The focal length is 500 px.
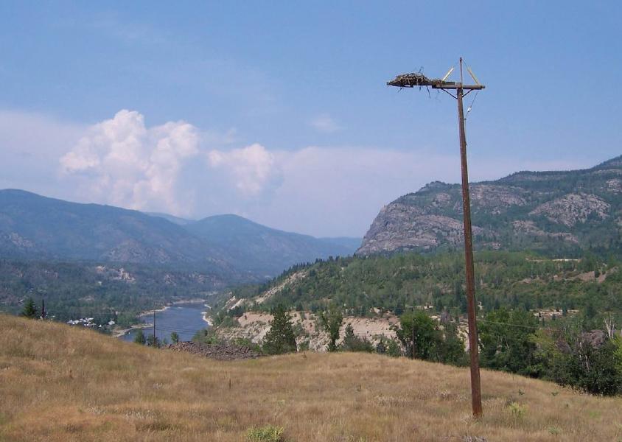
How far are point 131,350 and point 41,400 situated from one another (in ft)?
67.0

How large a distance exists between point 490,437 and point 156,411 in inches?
429

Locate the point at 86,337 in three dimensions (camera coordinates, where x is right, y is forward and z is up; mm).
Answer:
(-16576, 36875, -8628)

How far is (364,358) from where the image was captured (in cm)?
4659

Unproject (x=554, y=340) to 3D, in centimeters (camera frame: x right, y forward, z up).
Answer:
(3553, 7281, -1747)

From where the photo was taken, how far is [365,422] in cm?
1612

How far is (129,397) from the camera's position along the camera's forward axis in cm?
2105

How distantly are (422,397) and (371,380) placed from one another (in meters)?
10.2

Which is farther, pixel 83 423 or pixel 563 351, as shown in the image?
pixel 563 351

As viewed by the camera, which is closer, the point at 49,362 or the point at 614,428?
the point at 614,428

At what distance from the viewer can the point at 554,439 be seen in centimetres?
1468

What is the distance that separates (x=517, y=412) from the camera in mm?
19047

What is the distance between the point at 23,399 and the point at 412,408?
49.1 feet

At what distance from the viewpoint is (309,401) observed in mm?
22359

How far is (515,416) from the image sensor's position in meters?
18.6

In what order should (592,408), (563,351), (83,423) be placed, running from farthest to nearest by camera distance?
(563,351), (592,408), (83,423)

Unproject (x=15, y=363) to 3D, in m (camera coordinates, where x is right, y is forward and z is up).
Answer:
(-15.89, 26.81, -7.66)

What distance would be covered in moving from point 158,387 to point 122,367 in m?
7.50

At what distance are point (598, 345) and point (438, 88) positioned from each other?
1580 inches

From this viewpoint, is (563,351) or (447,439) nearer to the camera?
(447,439)

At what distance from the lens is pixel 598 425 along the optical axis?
17844 millimetres

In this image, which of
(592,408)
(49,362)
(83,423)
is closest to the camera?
(83,423)

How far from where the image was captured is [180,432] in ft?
45.8
